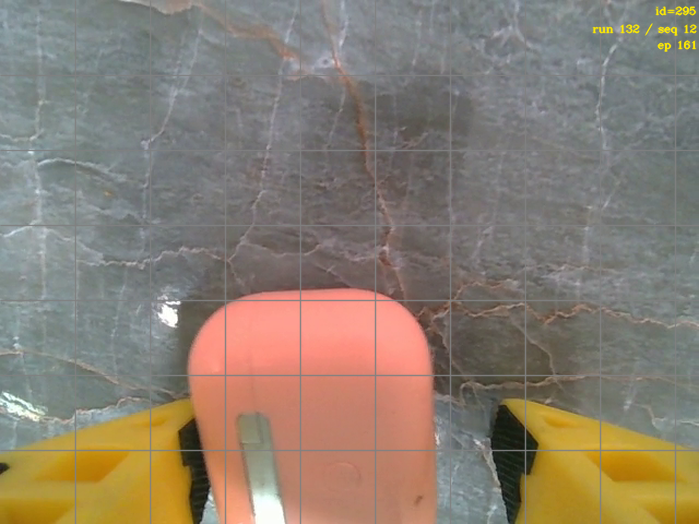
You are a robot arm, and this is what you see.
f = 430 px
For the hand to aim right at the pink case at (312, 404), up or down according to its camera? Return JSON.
{"answer": "up"}
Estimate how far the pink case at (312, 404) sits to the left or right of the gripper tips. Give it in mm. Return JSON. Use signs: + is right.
{"right_mm": -7}
